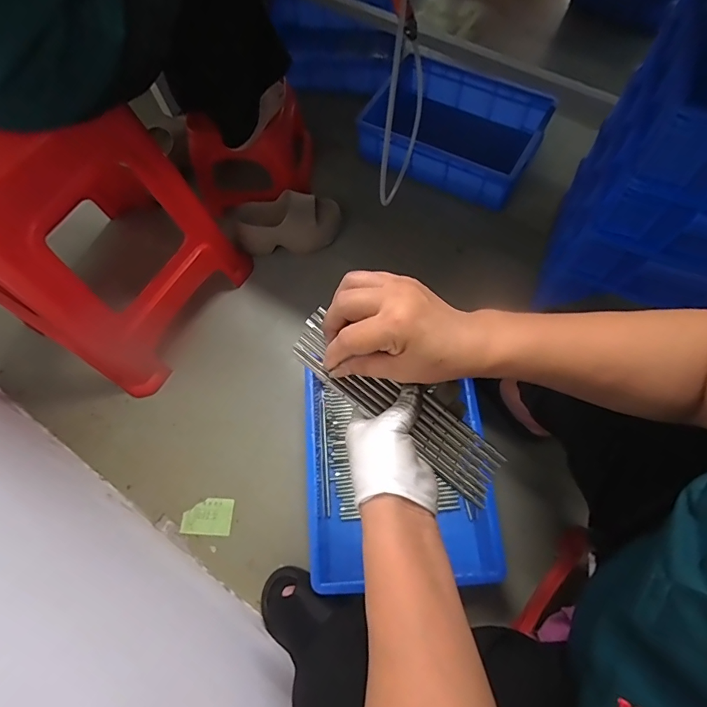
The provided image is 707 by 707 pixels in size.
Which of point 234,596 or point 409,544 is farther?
point 234,596

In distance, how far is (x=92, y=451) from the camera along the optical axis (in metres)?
0.850

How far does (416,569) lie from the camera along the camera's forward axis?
296 mm

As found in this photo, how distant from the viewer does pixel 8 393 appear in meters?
0.910

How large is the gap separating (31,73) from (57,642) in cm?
58.1

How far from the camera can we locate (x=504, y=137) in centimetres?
121.9

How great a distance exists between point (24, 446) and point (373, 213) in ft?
2.701

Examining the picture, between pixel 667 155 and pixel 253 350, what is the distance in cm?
75.8

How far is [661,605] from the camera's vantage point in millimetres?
227

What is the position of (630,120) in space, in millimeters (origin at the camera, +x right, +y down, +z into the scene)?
(471, -396, 736)

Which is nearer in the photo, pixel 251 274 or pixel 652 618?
pixel 652 618

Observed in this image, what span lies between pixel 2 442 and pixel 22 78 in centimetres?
53.3

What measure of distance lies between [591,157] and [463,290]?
35.3cm

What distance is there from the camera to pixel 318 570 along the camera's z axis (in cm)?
67.9

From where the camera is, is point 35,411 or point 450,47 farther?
point 450,47

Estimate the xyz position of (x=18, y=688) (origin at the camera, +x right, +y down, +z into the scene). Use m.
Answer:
(-0.239, 0.239, 0.308)

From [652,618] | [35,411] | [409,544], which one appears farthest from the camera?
[35,411]

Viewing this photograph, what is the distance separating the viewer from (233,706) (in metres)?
0.464

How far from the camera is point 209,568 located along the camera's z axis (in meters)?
0.770

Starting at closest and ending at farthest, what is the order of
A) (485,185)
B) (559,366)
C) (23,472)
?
(559,366), (23,472), (485,185)

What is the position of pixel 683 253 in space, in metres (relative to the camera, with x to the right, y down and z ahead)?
(0.460, -0.140, 0.602)

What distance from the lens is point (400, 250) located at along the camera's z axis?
99.5 centimetres

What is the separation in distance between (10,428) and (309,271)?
650 mm
